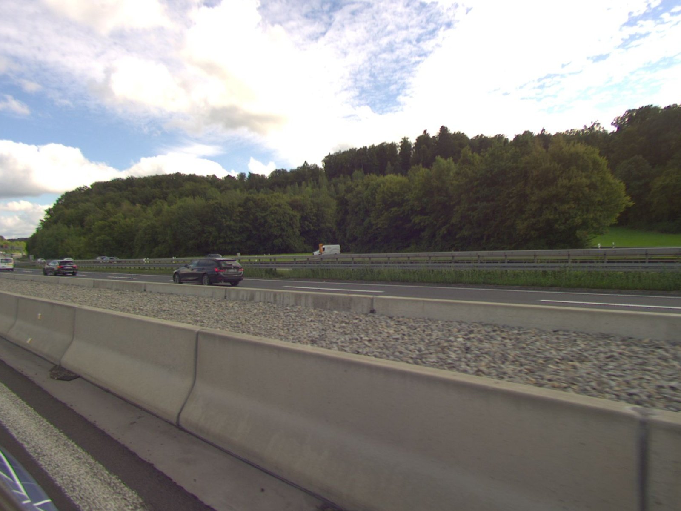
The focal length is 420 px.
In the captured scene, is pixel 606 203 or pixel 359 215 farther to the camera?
pixel 359 215

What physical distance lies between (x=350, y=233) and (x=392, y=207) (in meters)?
8.69

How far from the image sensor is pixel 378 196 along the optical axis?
198ft

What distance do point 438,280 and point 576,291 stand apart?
6.14 m

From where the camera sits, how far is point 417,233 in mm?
62521

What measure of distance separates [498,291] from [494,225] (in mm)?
27140

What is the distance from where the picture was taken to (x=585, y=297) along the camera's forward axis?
13950mm

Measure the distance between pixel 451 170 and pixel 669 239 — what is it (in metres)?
51.8

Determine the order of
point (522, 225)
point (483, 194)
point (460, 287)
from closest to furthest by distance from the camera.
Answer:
point (460, 287), point (522, 225), point (483, 194)

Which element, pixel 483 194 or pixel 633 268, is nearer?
pixel 633 268

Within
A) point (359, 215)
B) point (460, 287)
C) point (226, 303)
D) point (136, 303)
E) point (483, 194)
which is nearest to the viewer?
point (226, 303)

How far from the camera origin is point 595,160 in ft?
124

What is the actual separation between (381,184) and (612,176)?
101 ft

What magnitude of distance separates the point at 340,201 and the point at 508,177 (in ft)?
112

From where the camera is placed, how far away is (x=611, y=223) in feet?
126

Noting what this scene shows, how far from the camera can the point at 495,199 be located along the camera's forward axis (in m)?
47.9

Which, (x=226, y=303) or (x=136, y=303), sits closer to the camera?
(x=226, y=303)

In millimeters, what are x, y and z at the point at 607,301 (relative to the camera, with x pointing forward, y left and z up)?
(12700, -8041, -1331)

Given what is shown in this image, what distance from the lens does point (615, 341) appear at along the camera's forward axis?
3549 millimetres

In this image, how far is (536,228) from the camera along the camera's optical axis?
40201 millimetres

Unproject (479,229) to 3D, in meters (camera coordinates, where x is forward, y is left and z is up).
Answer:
(45.48, -14.97, 2.76)

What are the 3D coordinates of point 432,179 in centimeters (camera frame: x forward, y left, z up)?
(5196, -1129, 902)

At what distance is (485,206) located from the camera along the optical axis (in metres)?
42.1
